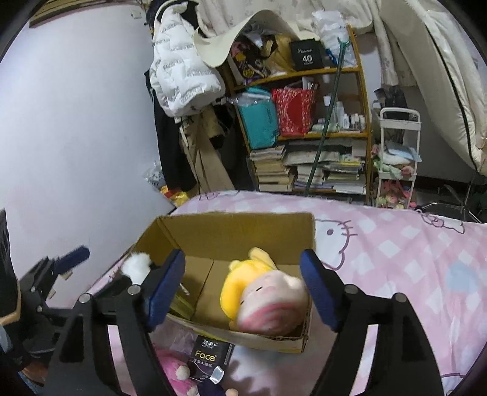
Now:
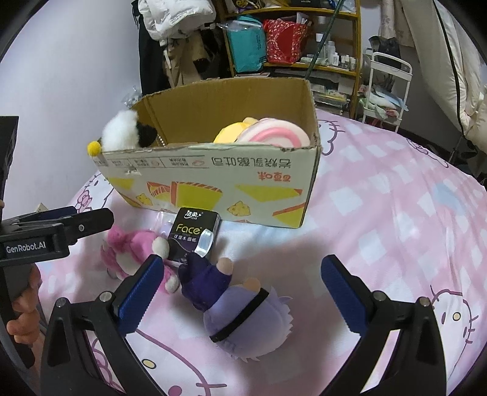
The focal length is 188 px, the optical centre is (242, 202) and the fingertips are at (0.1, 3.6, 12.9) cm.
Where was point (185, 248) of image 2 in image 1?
[203, 370]
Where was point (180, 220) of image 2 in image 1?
[198, 347]
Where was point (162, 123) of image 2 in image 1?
[177, 239]
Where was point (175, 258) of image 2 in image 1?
[195, 377]
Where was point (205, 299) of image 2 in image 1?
out of view
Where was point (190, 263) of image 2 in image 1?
[206, 388]
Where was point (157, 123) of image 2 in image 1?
[173, 239]
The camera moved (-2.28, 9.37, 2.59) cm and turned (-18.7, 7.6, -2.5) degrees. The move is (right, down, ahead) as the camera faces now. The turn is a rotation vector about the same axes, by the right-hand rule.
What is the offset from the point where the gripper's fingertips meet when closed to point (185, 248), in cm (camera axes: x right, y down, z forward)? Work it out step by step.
Same point in image 1: (203, 370)
Lens distortion: too large to triangulate
Estimated depth: about 17.1 cm
Right of the camera: about -5.4 cm
Down from the camera: about 4.4 cm
From the fingertips = (right, down, depth) - fingertips = (-5.4, 4.4, 17.1) - (0.1, 3.6, 12.9) = (-5.5, 0.8, 4.2) cm
Between the fingers? no
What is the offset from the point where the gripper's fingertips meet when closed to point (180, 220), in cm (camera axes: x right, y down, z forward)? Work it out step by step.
Same point in image 1: (198, 347)
Lens distortion: too large to triangulate
Estimated depth: about 19.1 cm
Right of the camera: about -6.6 cm
Down from the camera: about 2.0 cm
From the fingertips = (right, down, depth) - fingertips = (-6.6, 2.0, 19.1) - (0.1, 3.6, 12.9) = (-6.7, -1.6, 6.2) cm
Between the fingers? no
